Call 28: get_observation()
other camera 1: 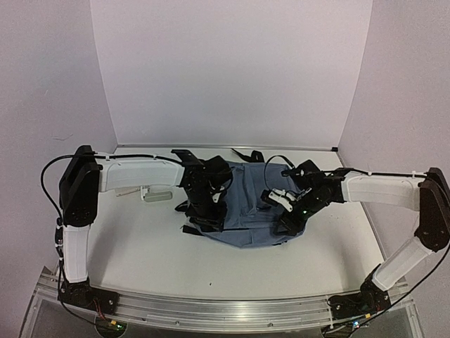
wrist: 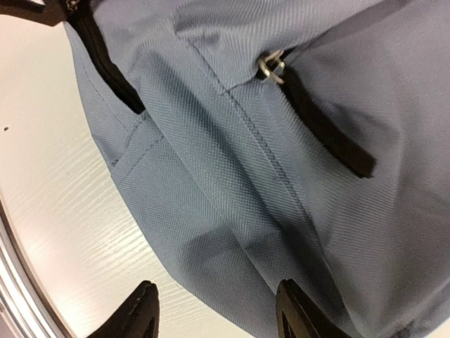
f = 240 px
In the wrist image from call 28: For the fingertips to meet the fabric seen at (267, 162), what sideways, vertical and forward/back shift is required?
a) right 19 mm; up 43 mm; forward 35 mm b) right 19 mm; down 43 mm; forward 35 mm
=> a
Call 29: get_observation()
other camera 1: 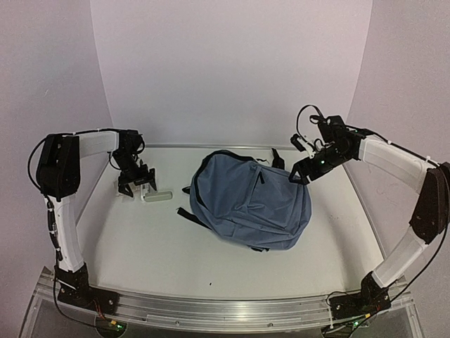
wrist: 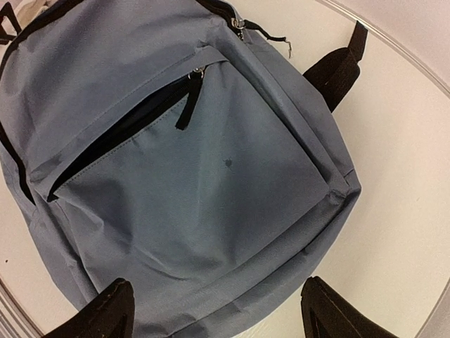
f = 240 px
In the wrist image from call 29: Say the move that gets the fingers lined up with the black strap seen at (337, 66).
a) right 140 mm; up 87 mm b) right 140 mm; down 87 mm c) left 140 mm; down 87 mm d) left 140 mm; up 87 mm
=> a
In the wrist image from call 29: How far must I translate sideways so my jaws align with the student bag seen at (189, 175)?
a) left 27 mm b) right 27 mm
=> a
